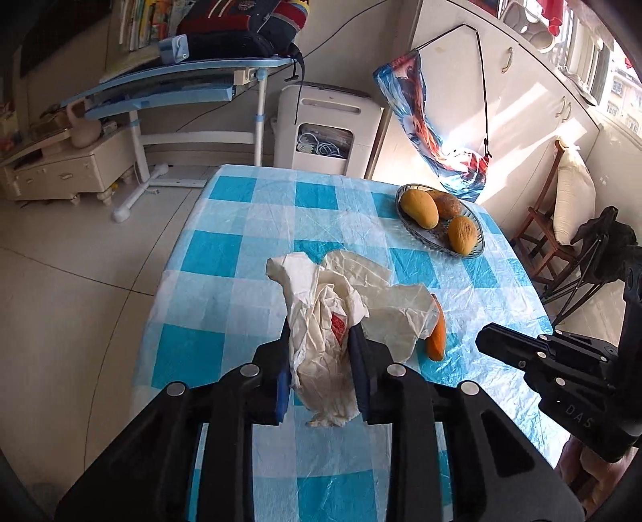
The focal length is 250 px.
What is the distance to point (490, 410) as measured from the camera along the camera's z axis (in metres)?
0.050

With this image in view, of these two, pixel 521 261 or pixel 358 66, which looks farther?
pixel 521 261

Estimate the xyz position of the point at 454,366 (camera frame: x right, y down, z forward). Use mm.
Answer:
(128, 100, 194)

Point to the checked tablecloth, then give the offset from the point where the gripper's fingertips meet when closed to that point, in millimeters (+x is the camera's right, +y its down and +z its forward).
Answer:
(225, 249), offset (-96, -46, 109)

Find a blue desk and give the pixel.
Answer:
(181, 88)

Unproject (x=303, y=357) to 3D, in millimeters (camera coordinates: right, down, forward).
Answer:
(-7, 41, 98)

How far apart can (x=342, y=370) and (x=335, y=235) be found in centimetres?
19.8

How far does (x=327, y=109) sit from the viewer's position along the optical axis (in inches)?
28.13

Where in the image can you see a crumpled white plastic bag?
[321, 305]

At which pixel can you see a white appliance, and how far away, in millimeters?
(325, 129), 804 millimeters

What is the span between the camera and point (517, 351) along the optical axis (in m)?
0.112

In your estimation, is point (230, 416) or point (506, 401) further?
point (506, 401)

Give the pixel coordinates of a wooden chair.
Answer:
(542,233)

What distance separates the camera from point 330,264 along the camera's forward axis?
15.0 centimetres

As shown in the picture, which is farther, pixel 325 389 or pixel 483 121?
pixel 483 121

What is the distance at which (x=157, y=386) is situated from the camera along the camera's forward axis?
0.456ft

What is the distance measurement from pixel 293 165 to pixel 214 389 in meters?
0.920

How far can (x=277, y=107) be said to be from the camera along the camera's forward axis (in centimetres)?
82.1

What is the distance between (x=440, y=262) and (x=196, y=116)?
3.795 ft

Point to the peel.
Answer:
(436, 333)

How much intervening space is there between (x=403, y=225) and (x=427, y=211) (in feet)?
0.131

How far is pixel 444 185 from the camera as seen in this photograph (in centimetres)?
85.4

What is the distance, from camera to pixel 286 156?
86.4 cm
